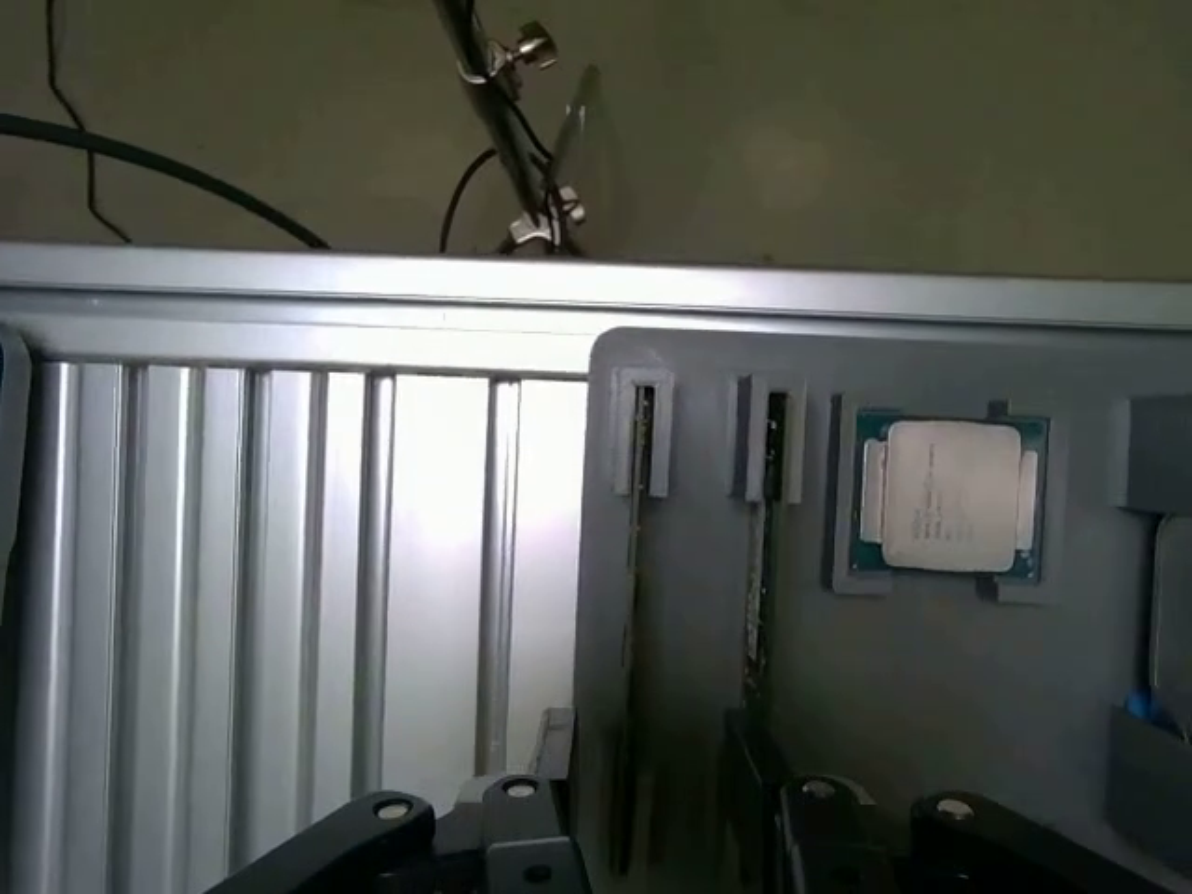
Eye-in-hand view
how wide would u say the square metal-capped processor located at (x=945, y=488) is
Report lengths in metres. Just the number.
0.052
